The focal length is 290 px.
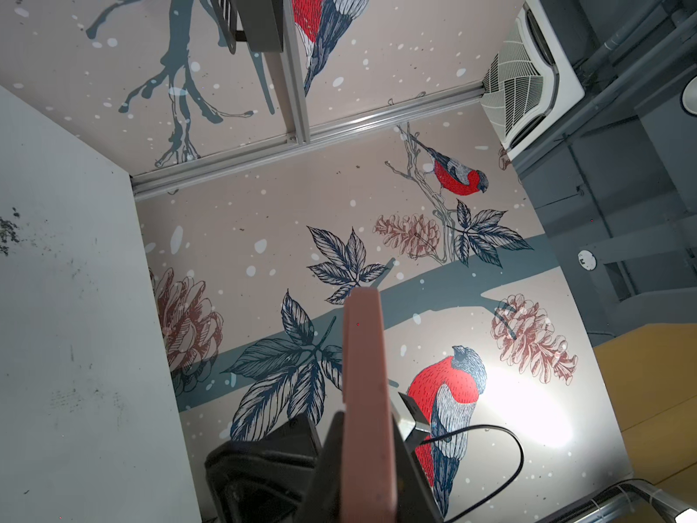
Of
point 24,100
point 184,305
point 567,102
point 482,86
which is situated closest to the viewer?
point 24,100

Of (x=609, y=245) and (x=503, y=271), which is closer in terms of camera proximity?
(x=503, y=271)

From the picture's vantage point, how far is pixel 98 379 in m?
0.453

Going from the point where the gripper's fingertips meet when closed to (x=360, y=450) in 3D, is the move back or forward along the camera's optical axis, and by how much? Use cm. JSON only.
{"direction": "back", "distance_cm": 3.1}

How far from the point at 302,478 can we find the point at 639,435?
3.786 feet

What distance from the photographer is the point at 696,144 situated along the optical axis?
4.601 ft

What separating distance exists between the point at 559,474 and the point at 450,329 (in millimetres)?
405

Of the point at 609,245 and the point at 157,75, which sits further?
the point at 609,245

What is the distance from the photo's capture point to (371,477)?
6.1 centimetres

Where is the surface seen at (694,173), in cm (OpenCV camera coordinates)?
(181.1, -42.8, 144.6)

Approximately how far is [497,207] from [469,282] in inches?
8.07

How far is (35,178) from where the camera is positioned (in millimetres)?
444

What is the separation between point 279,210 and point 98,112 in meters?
0.370

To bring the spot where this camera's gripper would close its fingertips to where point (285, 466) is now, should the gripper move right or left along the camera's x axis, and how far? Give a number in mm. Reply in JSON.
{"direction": "left", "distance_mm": 42}

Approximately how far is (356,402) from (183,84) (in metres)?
0.660

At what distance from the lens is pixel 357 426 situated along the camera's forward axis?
6.7 cm

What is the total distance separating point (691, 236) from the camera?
145.7 centimetres

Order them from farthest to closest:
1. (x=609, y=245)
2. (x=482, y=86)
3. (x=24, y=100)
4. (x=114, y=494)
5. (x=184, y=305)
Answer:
(x=609, y=245) > (x=482, y=86) > (x=184, y=305) > (x=24, y=100) > (x=114, y=494)

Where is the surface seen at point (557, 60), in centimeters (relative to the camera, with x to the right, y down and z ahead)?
(129.4, -116.2, 173.6)

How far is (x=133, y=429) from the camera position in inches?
19.33

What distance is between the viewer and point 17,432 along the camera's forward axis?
333 mm

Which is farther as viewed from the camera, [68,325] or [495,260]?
[495,260]

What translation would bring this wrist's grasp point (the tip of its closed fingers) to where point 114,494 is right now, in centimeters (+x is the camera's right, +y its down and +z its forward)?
(-32.2, 24.9, 32.8)

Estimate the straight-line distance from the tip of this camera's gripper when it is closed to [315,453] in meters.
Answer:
0.146

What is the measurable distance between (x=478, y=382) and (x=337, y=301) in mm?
380

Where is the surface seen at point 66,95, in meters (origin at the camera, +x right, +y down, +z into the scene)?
(-0.463, -0.256, 0.499)

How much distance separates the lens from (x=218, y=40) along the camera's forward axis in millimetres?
497
